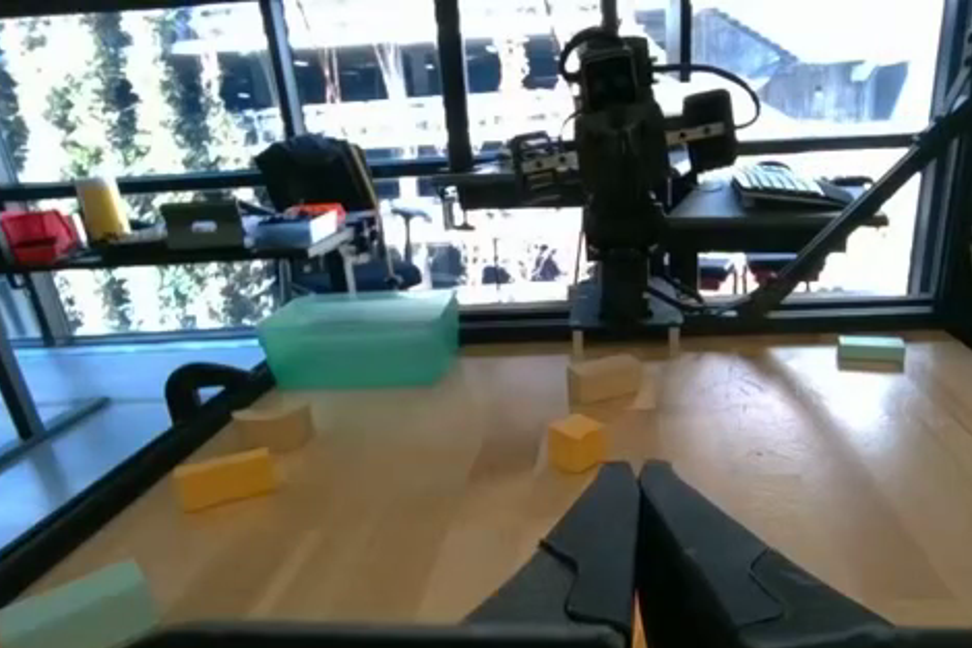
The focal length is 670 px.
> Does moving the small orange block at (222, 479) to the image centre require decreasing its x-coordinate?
no
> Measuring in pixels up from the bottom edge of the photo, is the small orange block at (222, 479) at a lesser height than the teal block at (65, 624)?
no
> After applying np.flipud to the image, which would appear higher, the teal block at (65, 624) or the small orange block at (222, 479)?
the teal block
